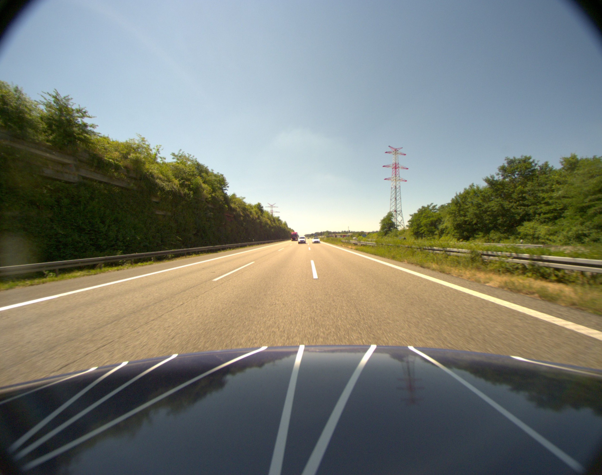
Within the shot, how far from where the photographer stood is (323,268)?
35.4 feet

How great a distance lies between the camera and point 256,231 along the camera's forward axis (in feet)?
191

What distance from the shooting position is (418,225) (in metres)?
57.2

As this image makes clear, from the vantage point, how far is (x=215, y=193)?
36426mm

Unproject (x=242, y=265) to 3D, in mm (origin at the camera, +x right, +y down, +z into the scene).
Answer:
(-3636, 1561, 12931)

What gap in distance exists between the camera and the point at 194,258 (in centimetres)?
1911

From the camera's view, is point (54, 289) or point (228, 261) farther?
point (228, 261)

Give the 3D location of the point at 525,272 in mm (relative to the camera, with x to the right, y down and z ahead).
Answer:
(7492, 1099, 7084)

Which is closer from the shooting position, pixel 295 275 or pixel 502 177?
pixel 295 275

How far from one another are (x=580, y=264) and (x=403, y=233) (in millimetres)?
74940

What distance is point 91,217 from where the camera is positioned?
1387cm

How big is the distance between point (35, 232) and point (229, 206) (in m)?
30.8

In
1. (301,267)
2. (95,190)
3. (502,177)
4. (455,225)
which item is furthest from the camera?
(455,225)

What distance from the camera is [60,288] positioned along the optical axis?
7.96 metres

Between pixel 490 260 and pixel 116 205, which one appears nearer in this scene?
pixel 490 260

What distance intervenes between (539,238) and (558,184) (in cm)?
775

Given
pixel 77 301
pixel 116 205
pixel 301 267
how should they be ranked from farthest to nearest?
1. pixel 116 205
2. pixel 301 267
3. pixel 77 301

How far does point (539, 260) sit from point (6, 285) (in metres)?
18.9

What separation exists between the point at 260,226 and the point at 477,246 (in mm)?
60734

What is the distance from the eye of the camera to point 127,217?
54.1ft

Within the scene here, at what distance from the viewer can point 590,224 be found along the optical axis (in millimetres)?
21027

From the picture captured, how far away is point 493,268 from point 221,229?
3340 cm

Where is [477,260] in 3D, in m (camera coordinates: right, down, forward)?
(6.81, 0.79, 8.19)
